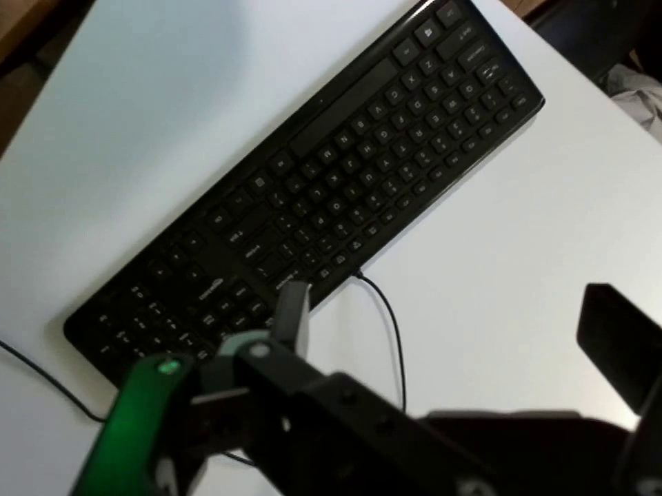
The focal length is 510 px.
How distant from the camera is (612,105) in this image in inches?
18.36

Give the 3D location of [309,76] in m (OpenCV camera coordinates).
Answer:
(-0.018, -0.147, 0.432)

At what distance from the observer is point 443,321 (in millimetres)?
493

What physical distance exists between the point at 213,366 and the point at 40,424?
0.450 meters

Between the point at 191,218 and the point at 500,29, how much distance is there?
1.036ft

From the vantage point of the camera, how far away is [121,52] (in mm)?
415

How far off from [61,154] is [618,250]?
521 mm

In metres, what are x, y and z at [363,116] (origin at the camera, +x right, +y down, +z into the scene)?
(0.027, -0.112, 0.429)

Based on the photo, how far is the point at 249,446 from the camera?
0.384 feet

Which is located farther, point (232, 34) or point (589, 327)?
point (232, 34)

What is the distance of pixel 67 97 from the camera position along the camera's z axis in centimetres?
42.0

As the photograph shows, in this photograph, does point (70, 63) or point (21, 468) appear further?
point (21, 468)

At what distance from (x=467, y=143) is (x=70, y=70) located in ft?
1.092

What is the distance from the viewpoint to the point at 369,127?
43.2 cm

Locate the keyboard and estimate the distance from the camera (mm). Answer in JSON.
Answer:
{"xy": [343, 180], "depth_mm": 437}

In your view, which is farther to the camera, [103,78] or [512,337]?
[512,337]

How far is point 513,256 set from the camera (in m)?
0.486

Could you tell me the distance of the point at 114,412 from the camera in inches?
3.75
